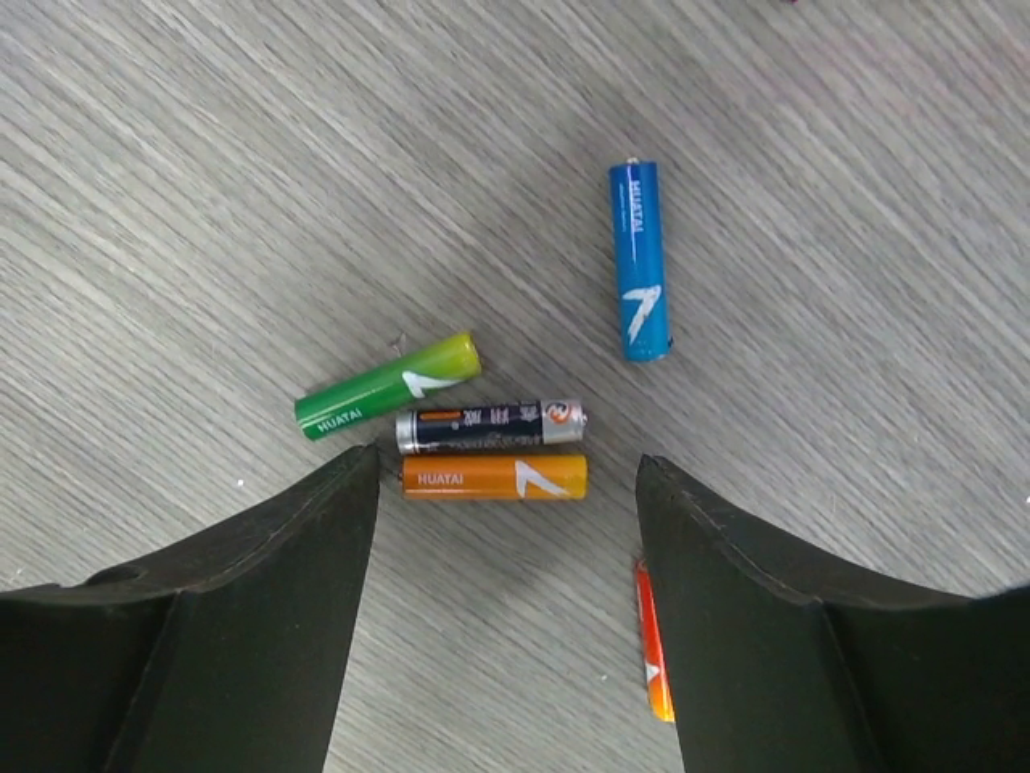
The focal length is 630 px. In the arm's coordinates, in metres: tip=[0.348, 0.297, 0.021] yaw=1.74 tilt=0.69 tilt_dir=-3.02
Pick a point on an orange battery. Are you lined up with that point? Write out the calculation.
Orange battery: pixel (427, 475)
Spot straight below the gripper: (505, 461)
Error right in the image ≈ -0.017 m
Error up in the image ≈ -0.001 m
Image right, in the arm's axes = (cos(yaw), sin(yaw)) = (cos(1.74), sin(1.74)) = (-0.168, 0.986)
Image up, in the arm's axes = (-sin(yaw), cos(yaw)) = (-0.986, -0.168)
Move = error right · image right + error up · image up = -0.017 · (-0.168, 0.986) + (-0.001) · (-0.986, -0.168) = (0.004, -0.017) m
Goal = tip + move = (0.348, 0.297) + (0.004, -0.017) = (0.352, 0.280) m
Length of the move = √(0.004² + (-0.017)²) = 0.017 m
Lined up (within 0.02 m)? 0.017 < 0.02, so yes
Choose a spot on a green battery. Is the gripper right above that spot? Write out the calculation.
Green battery: pixel (448, 363)
Spot straight below the gripper: (505, 461)
Error right in the image ≈ -0.012 m
Error up in the image ≈ 0.024 m
Image right, in the arm's axes = (cos(yaw), sin(yaw)) = (cos(1.74), sin(1.74)) = (-0.168, 0.986)
Image up, in the arm's axes = (-sin(yaw), cos(yaw)) = (-0.986, -0.168)
Move = error right · image right + error up · image up = -0.012 · (-0.168, 0.986) + 0.024 · (-0.986, -0.168) = (-0.022, -0.016) m
Goal = tip + move = (0.348, 0.297) + (-0.022, -0.016) = (0.326, 0.281) m
Length of the move = √((-0.022)² + (-0.016)²) = 0.027 m
Lined up (within 0.02 m)? 0.027 ≥ 0.02, so no
